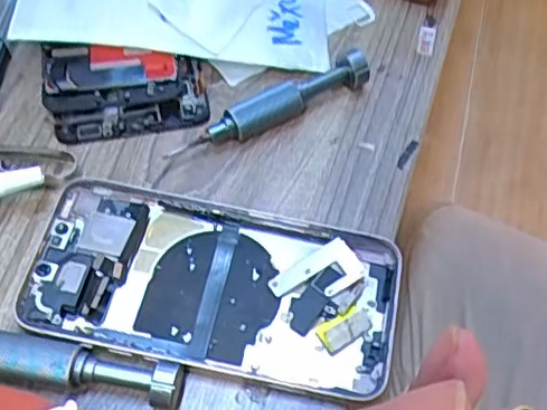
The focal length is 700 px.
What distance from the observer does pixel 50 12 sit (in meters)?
0.340

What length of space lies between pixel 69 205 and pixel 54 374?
77 mm

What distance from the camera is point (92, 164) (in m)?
0.321

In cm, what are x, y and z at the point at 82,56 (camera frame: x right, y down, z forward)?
(-9.2, -7.2, 33.9)

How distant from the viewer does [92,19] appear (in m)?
0.340

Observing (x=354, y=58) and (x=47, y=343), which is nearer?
(x=47, y=343)

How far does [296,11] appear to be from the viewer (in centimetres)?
36.8

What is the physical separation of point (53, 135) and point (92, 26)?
58mm

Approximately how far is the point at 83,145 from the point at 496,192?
44.46 inches

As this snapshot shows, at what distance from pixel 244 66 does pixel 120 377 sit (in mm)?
166

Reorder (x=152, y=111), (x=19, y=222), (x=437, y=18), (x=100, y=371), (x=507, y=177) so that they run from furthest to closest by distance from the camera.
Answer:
(x=507, y=177) > (x=437, y=18) > (x=152, y=111) > (x=19, y=222) > (x=100, y=371)

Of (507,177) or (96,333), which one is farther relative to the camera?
(507,177)

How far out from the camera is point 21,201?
0.309m

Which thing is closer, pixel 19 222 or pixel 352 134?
pixel 19 222

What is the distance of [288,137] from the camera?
333 millimetres

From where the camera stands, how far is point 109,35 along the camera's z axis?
0.339 m

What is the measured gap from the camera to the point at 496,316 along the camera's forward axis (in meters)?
0.464

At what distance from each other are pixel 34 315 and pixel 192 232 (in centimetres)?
7.2

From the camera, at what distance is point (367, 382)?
0.266m

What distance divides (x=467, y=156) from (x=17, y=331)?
3.641 feet

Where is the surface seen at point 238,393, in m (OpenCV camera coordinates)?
(-0.013, 0.072, 0.265)

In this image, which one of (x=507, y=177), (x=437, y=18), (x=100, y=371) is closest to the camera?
(x=100, y=371)

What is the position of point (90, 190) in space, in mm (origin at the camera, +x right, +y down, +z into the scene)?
(-79, -6, 302)
